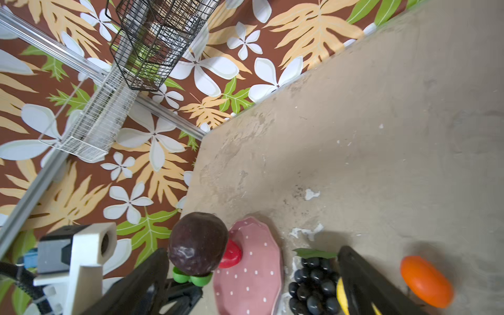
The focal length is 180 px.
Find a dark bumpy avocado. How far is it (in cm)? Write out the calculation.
Location: (198, 237)
Edge pixels: (170, 237), (224, 250)
Size in pixels = sqrt((224 - 170)^2 + (250 - 237)^2) = 56 px
True size ≈ 5.5 cm
Distance from the camera = focal length * true size / size in pixels = 180 * 5.5 / 56 = 17.7 cm
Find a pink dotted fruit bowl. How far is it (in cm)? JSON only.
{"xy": [247, 284], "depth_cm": 35.6}
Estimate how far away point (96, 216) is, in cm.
56.6
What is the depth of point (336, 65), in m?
0.43
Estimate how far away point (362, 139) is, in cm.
31.6
